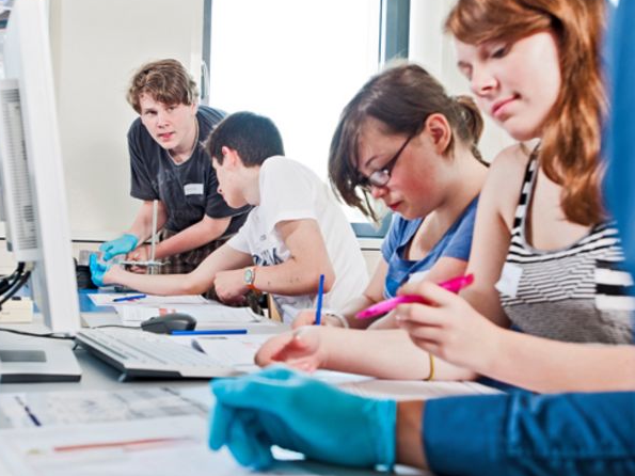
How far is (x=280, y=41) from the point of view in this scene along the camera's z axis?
3610 millimetres

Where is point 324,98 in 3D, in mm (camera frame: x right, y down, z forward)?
(35, -651, 3733)

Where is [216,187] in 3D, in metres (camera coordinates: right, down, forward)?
(-0.38, -0.19, 3.00)

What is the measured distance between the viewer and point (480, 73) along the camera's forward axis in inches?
46.9

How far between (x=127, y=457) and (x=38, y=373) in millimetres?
389

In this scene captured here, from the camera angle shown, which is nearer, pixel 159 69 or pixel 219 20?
pixel 159 69

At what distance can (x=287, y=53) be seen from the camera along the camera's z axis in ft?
11.9

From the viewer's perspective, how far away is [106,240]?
10.6ft

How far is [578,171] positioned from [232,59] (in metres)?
2.75

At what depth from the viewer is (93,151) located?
10.7ft

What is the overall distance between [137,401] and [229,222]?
2.16 meters

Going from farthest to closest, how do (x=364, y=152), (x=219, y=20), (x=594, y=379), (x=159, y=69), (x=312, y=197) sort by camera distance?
(x=219, y=20) → (x=159, y=69) → (x=312, y=197) → (x=364, y=152) → (x=594, y=379)

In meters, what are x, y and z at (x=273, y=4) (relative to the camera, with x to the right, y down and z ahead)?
(-0.20, -1.05, 3.60)

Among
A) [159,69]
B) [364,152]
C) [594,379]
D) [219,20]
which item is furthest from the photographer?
[219,20]

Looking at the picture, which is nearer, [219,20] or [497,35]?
[497,35]

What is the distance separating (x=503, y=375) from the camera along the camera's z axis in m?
0.89

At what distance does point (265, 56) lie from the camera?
3.61 metres

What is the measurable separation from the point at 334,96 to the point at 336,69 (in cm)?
13

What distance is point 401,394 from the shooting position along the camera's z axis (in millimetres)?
963

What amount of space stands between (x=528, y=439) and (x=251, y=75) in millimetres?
3191

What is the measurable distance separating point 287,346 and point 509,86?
19.4 inches

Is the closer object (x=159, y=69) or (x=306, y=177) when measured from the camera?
(x=306, y=177)

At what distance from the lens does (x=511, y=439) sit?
596 mm
